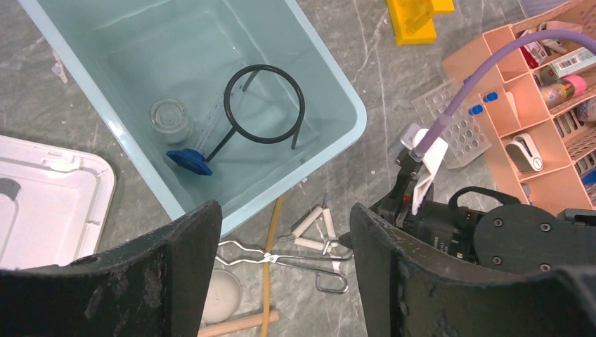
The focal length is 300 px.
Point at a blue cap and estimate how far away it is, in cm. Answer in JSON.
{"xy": [187, 157], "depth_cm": 34.7}
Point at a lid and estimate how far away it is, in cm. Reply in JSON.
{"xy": [56, 180], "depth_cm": 34.6}
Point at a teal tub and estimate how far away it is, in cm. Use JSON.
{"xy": [147, 50], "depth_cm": 39.6}
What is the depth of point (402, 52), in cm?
52.1
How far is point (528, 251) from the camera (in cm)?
20.3
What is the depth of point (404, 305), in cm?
7.4
